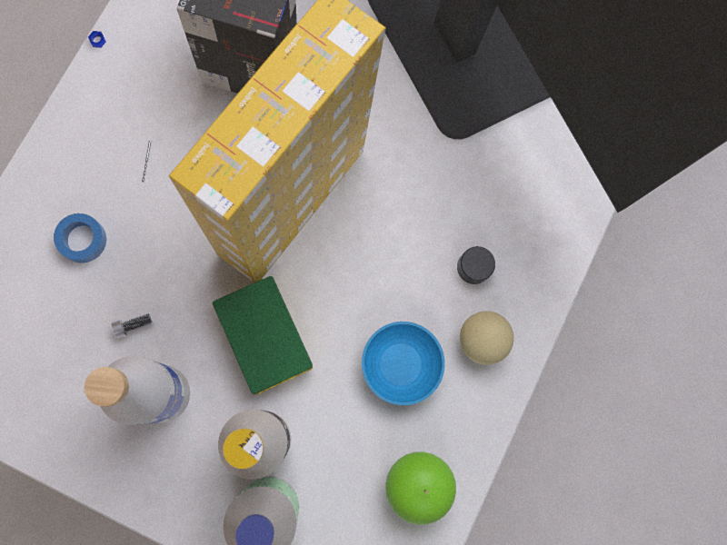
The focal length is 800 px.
How far is the surface at column 150, row 176 beyond the bottle @ column 138, row 391 as seen from the camera?
=> 21.9 centimetres
How far is the surface at column 475, row 527 beyond the bolt @ column 130, row 324 as seen from the camera?
=> 63.5 centimetres
How far is the surface at column 586, row 354 beyond the surface at column 494, row 108 as seen from the camera?
=> 63.3 centimetres
How far is the surface at column 71, row 33 beyond the surface at column 451, row 427 as seen from the camera?
=> 74.2 centimetres
Please verify whether the lens is less than 140 centimetres from the sponge @ column 263, row 335.
=> yep
So how far away from us is the surface at column 356, row 0 in this picture?
=> 92.9 centimetres
how far apart the bottle @ column 138, row 391 and the surface at column 150, row 176
=> 30.3 centimetres
